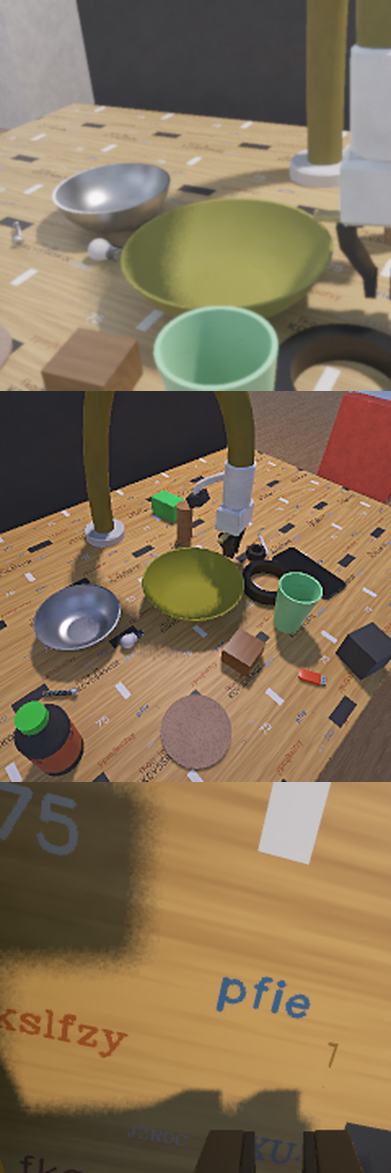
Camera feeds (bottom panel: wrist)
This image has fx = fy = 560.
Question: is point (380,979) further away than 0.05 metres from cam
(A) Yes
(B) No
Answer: A

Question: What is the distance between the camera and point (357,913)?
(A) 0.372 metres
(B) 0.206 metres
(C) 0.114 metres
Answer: C

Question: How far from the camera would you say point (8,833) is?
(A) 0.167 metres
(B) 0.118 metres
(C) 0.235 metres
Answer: B

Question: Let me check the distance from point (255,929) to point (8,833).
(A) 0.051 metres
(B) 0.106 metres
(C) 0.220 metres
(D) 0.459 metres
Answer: A

